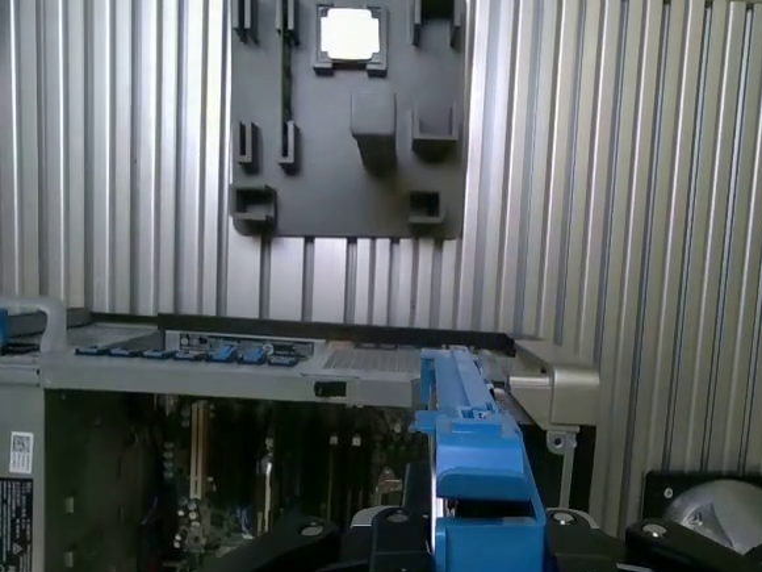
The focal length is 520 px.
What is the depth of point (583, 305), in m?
0.500
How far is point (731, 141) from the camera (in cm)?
50.2
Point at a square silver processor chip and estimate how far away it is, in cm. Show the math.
Location: (348, 29)
Endpoints: (321, 34), (379, 34)
Size in pixels = 379 - 321 = 58 px
Real size ≈ 5.1 cm
Depth = focal length * real size / size in pixels = 520 * 5.1 / 58 = 45.7 cm
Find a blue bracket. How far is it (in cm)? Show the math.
Location: (489, 555)
Endpoints: (436, 491), (532, 478)
Size in pixels = sqrt((532 - 436)^2 + (491 - 478)^2) = 97 px
Real size ≈ 2.1 cm
Depth = focal length * real size / size in pixels = 520 * 2.1 / 97 = 11.3 cm
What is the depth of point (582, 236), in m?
0.496
